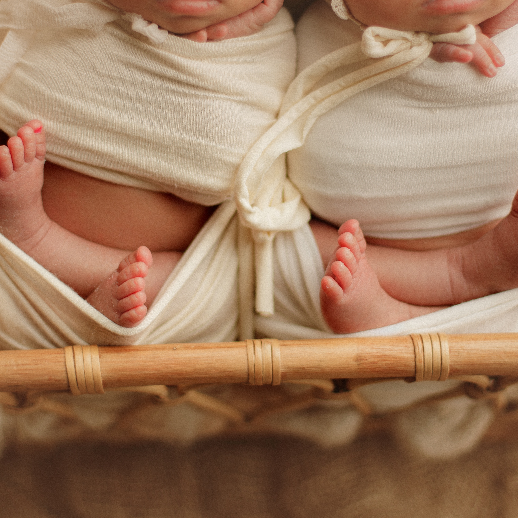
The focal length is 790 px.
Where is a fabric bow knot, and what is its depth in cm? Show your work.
Position in the image: (409, 40)
Endpoints: (361, 43), (476, 35)
Span in the image = √((476 − 361)² + (43 − 35)²) = 115 px
Physical span ≈ 6.3 cm
Distance from the camera = focal length × physical span ÷ span in the image = 790 × 6.3 ÷ 115 = 43.3 cm
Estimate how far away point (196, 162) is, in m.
0.461
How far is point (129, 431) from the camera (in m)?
0.489
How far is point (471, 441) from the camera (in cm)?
50.8
